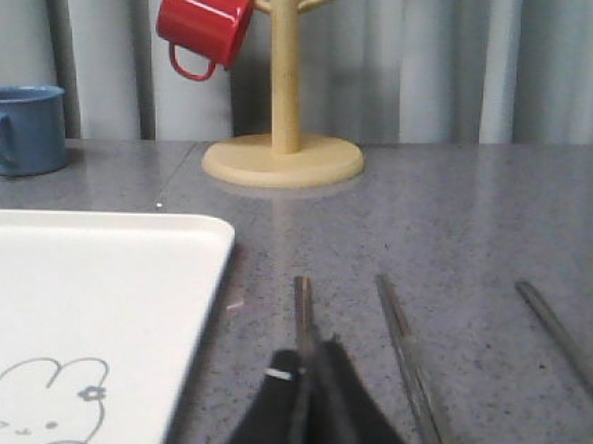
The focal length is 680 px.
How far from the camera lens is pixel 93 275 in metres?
0.410

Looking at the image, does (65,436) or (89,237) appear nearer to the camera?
(65,436)

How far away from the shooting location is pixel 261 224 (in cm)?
49.9

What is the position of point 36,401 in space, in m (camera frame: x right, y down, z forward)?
(-0.110, 0.076, 0.294)

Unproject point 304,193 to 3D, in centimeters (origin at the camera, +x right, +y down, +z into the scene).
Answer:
(0.7, -2.4, 56.6)

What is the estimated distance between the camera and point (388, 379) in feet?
1.025

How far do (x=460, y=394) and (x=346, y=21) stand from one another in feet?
1.589

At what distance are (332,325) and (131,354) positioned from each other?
10.3 centimetres

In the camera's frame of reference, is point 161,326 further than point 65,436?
Yes

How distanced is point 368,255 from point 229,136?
1.123ft

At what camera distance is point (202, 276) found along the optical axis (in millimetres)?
407

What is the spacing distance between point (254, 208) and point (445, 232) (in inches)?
5.74

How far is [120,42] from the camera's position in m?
0.718

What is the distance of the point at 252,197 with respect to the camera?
1.819 ft

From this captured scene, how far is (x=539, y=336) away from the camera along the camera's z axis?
0.348 meters

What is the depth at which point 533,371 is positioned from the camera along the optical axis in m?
0.318

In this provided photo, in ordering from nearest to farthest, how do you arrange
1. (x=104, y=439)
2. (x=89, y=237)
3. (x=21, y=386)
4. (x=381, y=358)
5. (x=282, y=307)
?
(x=104, y=439)
(x=21, y=386)
(x=381, y=358)
(x=282, y=307)
(x=89, y=237)

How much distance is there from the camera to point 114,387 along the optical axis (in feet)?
0.996

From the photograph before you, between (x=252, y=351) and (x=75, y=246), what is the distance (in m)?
0.179

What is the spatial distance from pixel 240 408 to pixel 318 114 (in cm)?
48.0

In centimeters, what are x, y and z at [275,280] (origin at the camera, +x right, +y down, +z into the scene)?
(-1.2, 3.5, 40.8)

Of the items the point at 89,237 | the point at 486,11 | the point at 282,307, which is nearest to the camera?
the point at 282,307

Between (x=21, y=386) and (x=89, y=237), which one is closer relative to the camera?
(x=21, y=386)
